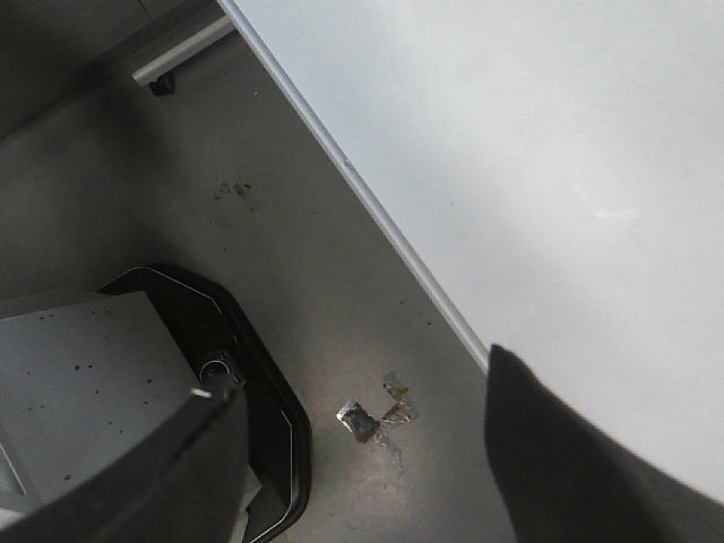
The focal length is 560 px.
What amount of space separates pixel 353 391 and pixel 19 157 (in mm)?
855

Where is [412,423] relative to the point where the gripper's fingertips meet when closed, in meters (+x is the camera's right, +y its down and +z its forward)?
(0.098, 0.279, 0.936)

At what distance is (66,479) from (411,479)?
0.633m

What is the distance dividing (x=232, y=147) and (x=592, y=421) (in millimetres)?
969

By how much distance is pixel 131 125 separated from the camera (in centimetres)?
119.1

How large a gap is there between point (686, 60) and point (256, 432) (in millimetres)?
832

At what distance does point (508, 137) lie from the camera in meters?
0.334

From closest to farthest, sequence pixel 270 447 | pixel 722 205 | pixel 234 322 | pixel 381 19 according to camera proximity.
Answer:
pixel 722 205 → pixel 381 19 → pixel 270 447 → pixel 234 322

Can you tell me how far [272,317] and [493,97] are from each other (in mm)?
838

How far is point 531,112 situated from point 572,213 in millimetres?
62

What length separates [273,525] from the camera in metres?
0.911

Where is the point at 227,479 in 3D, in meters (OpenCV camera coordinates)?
(-0.023, 0.039, 0.099)

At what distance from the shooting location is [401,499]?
3.377ft

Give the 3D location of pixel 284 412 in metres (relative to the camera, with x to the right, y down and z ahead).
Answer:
(-0.130, 0.269, 0.979)

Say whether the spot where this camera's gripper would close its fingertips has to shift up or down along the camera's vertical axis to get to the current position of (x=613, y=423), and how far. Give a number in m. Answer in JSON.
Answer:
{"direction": "down", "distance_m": 0.073}

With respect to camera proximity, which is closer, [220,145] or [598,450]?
[598,450]

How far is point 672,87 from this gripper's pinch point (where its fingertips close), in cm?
22.9

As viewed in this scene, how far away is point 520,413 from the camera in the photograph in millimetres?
93

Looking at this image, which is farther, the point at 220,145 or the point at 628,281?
the point at 220,145

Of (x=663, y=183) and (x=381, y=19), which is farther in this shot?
(x=381, y=19)

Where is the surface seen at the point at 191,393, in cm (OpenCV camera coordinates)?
(-25.3, 20.4, 84.8)

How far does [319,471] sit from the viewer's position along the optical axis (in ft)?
3.428

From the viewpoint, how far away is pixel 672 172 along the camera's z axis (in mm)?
273

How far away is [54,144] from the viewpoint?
118.9cm

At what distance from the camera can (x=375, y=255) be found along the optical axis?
1117 millimetres

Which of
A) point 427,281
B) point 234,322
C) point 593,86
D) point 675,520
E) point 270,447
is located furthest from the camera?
point 234,322

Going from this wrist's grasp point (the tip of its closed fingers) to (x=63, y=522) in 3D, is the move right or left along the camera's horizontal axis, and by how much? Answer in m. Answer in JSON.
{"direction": "left", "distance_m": 0.037}
